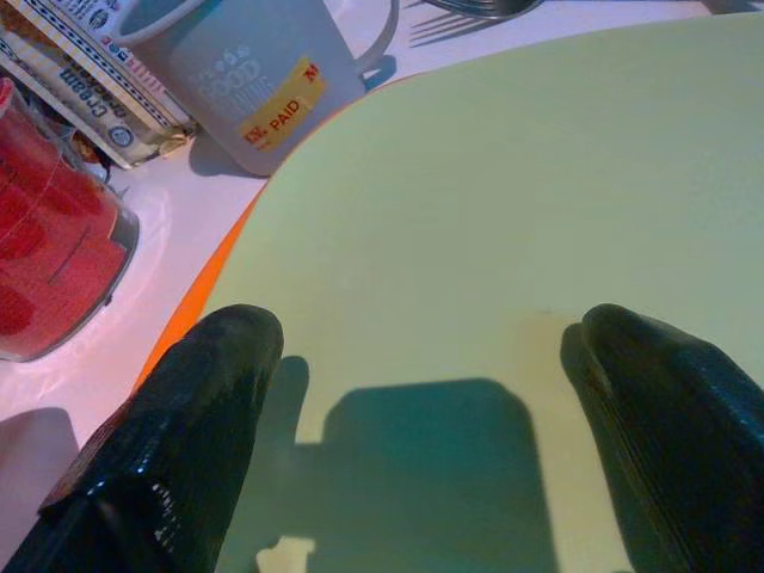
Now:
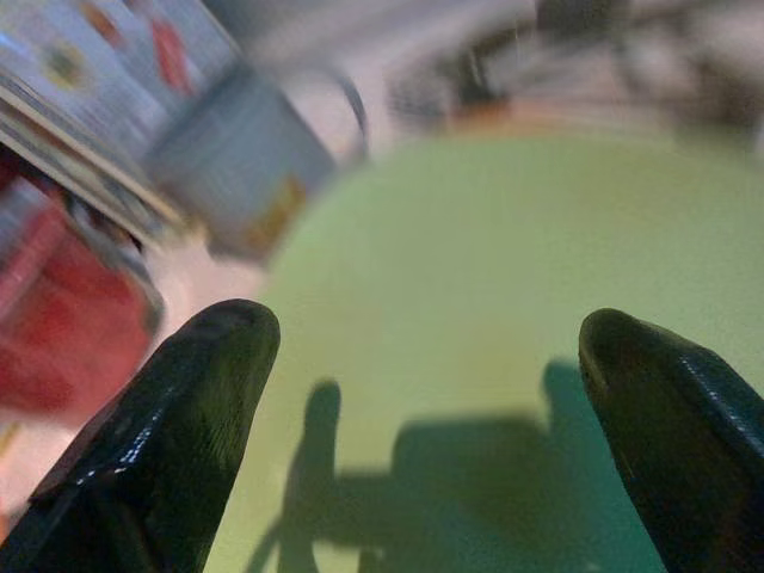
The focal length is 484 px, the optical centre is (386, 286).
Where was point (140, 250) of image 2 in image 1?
[105, 166]
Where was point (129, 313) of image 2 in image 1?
[100, 225]
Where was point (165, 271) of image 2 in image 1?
[138, 188]
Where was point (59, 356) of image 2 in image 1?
[15, 267]
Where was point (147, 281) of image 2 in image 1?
[118, 196]
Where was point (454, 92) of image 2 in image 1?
out of view
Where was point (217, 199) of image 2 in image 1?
[219, 76]
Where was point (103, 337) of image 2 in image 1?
[69, 249]
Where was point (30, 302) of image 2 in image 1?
out of view
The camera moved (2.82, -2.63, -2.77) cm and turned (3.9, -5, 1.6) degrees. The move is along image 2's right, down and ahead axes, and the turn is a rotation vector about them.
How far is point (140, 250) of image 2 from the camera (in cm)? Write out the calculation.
Match in image 1: (105, 166)
Lens distortion: small
Corrected for the turn = (105, 166) rotated by (-3.9, 5, -1.6) degrees = (160, 212)
Disparity in y = 212 - 250 = -38 px
Pixels from centre = 212 - 286 = -74 px
Depth = (focal length * move down - pixels from centre * move ahead) / disparity = (484 * (-2.63) - (-74) * (-2.77)) / (-38) = (-1272.92 - 204.98) / (-38) = -1477.9 / (-38) = 38.9 cm
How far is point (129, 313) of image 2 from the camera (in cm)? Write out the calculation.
Match in image 1: (100, 225)
Lens distortion: small
Corrected for the turn = (100, 225) rotated by (-3.9, 5, -1.6) degrees = (155, 267)
Disparity in y = 267 - 313 = -46 px
Pixels from centre = 267 - 286 = -19 px
Depth = (focal length * move down - pixels from centre * move ahead) / disparity = (484 * (-2.63) - (-19) * (-2.77)) / (-46) = (-1272.92 - 52.63) / (-46) = -1325.55 / (-46) = 28.8 cm
